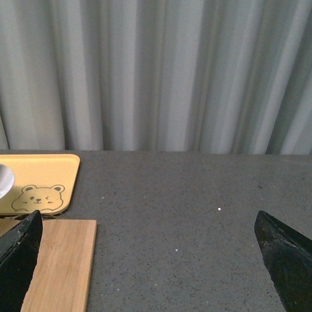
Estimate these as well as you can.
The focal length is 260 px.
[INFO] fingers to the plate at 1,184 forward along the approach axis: 11.1 in
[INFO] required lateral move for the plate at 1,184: Left
